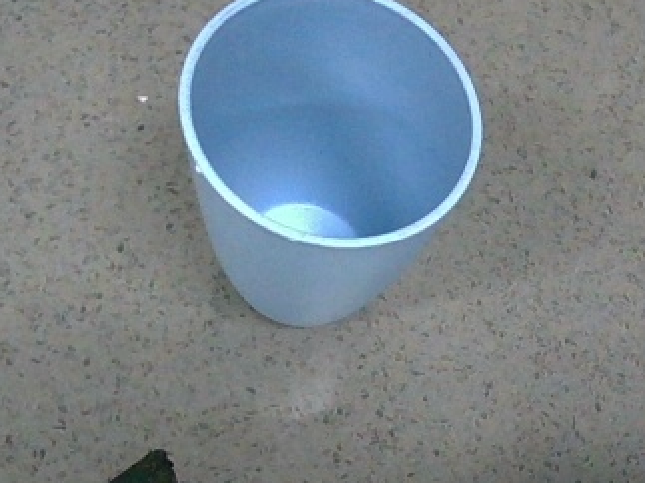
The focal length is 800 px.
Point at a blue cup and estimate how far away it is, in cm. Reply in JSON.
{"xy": [326, 108], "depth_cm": 26.0}
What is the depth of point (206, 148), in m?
0.224
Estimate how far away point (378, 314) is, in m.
0.299
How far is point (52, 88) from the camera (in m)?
0.297
